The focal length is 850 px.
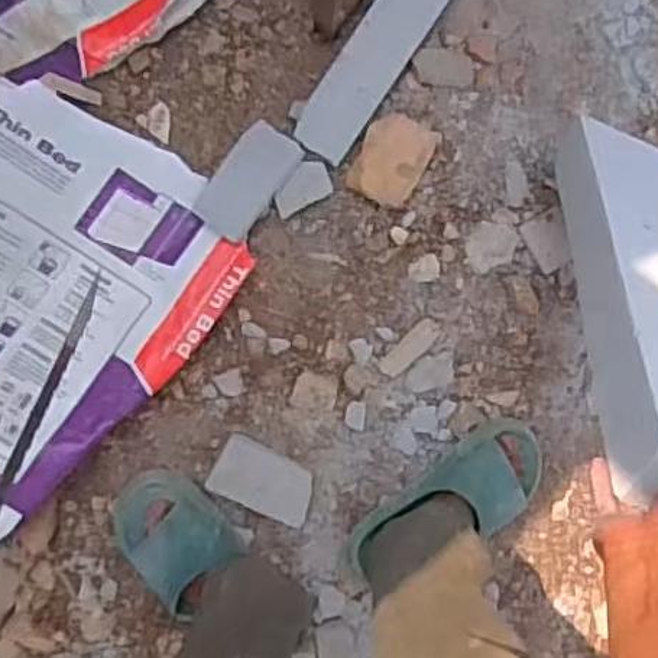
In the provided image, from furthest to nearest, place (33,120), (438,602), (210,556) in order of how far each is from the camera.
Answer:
(210,556) → (33,120) → (438,602)

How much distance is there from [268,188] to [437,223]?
0.223 meters

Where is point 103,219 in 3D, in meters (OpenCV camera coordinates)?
(-0.270, -0.133, 1.040)

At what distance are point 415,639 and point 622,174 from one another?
1.781 ft

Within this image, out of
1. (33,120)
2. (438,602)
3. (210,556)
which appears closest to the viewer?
(438,602)

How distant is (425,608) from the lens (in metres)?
0.895

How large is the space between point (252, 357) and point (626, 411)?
1.824 feet

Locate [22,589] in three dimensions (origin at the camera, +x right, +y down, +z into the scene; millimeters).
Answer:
(-388, 330, 1135)

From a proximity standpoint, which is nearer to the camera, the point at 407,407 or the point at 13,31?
the point at 13,31

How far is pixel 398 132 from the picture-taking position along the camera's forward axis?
1.021 meters

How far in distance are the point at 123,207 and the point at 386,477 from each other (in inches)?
19.17

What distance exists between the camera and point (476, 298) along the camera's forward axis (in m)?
1.116

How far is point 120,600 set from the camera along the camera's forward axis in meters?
1.152

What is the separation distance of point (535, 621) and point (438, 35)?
80.1 cm

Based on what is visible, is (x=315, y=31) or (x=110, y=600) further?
(x=110, y=600)

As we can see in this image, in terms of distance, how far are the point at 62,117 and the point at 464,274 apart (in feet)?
1.729

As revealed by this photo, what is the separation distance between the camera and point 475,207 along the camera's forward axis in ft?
3.584

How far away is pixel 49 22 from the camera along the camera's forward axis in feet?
3.255

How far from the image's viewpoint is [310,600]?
1165mm

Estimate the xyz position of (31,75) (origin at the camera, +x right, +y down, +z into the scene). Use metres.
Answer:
(-0.337, -0.289, 0.982)

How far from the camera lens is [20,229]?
101.8 cm

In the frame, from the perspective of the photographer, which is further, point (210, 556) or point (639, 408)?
point (210, 556)

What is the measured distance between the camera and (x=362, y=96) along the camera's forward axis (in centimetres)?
102.3
